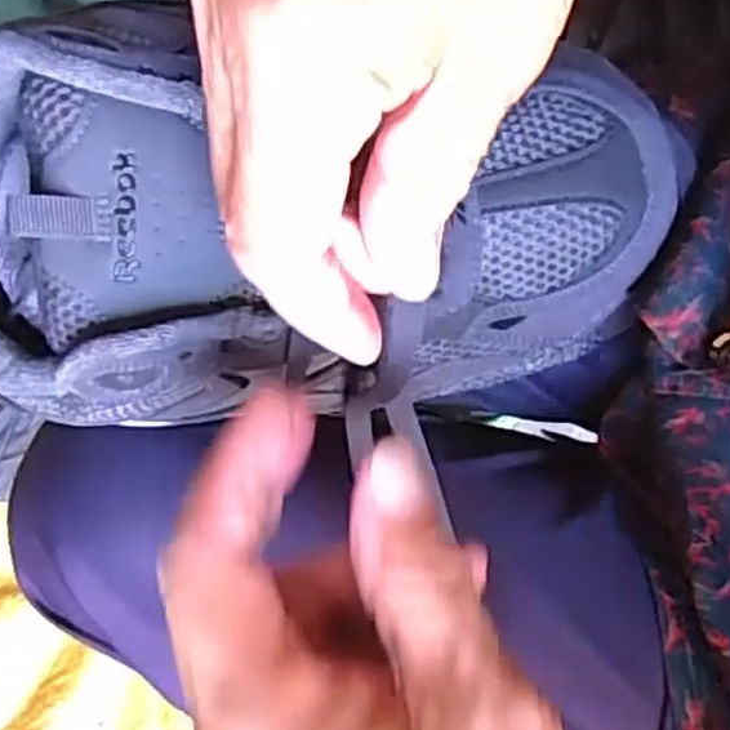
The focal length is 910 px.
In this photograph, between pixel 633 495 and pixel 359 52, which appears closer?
pixel 359 52

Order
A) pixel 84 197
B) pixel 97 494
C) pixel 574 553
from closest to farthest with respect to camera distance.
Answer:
pixel 84 197
pixel 97 494
pixel 574 553

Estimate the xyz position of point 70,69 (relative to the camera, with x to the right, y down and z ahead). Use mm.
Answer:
(-75, -75, 229)

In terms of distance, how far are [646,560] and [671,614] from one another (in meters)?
0.020

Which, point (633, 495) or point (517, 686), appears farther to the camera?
point (633, 495)

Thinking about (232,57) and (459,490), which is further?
(459,490)

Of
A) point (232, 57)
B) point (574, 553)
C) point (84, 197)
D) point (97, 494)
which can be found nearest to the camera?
point (232, 57)

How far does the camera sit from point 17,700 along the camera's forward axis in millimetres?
694

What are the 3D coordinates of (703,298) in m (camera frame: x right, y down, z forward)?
(0.106, -0.021, 0.285)

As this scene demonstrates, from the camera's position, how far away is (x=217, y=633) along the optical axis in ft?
0.574

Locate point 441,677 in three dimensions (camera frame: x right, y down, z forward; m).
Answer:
(0.015, 0.061, 0.179)

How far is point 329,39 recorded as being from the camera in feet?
0.528

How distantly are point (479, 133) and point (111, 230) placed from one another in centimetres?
10.7

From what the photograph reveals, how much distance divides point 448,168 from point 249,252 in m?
0.047

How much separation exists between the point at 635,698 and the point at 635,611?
0.095 feet

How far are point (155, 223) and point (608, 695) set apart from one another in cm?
21.9

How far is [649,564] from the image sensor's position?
0.329m

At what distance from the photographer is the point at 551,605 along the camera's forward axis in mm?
324

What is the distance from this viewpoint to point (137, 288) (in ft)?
0.814

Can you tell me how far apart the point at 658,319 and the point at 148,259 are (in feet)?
0.513

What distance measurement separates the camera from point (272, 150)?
170mm

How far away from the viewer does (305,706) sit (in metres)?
0.168

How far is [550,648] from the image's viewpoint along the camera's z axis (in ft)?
1.042
